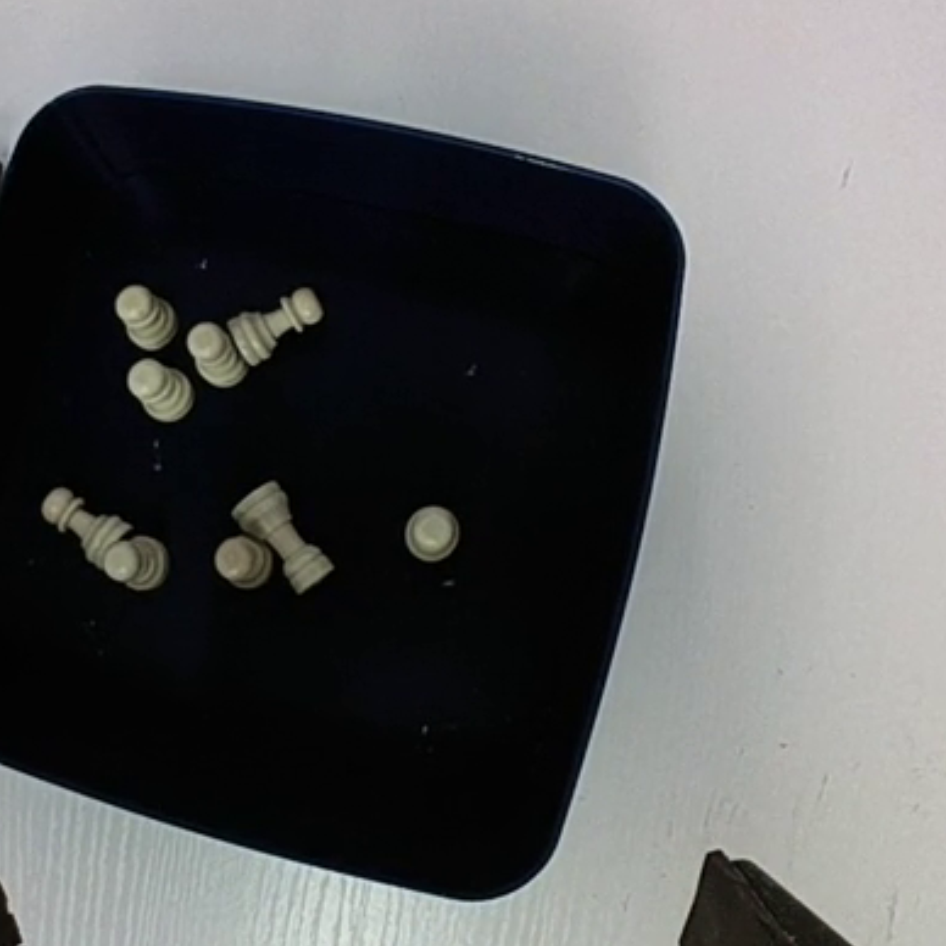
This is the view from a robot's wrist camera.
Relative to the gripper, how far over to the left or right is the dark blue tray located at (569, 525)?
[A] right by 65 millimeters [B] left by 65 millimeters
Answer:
A
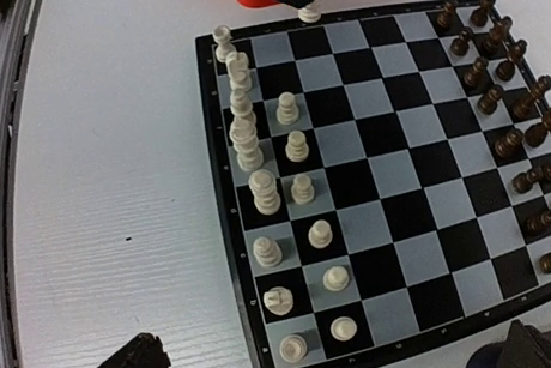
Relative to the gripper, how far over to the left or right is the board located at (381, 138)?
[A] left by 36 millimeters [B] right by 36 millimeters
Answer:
B
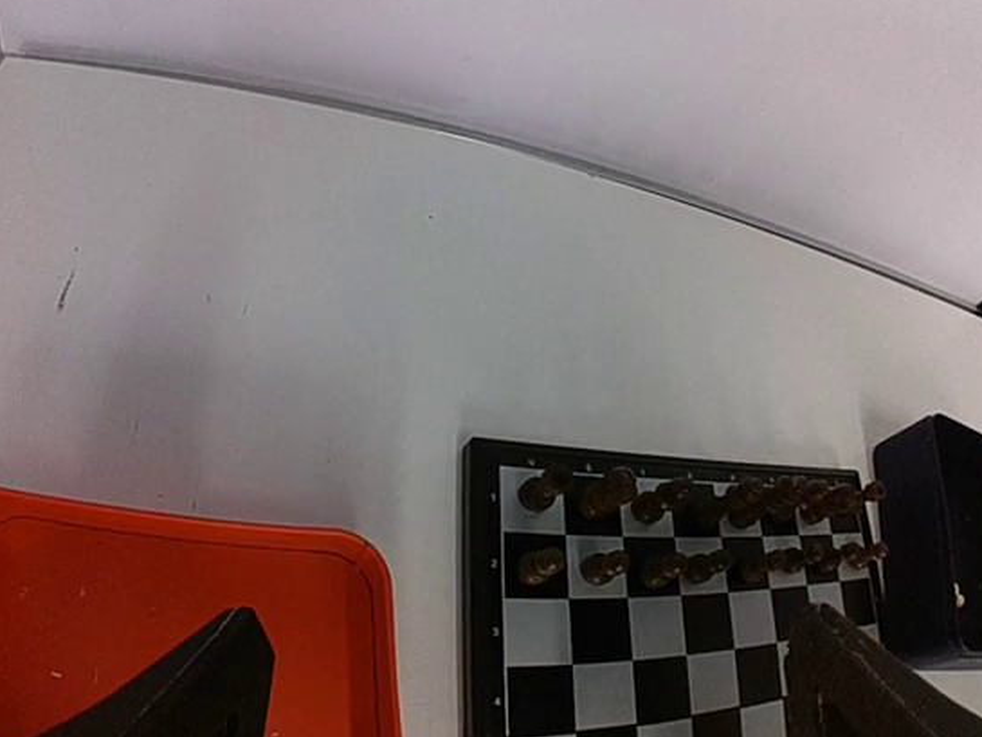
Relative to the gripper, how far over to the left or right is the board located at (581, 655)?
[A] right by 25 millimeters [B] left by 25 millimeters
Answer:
A
